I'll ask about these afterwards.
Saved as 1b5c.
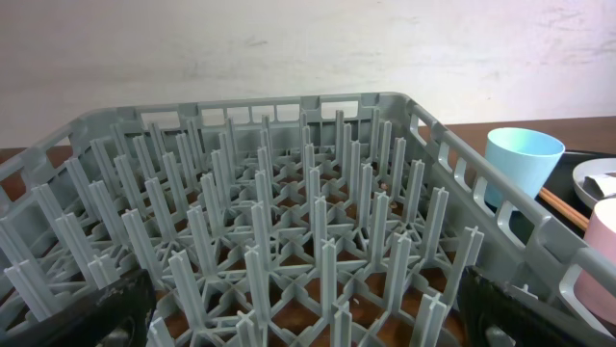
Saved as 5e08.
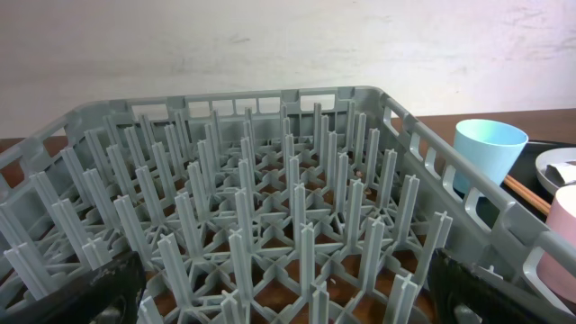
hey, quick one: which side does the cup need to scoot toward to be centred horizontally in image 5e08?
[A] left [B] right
[A] left
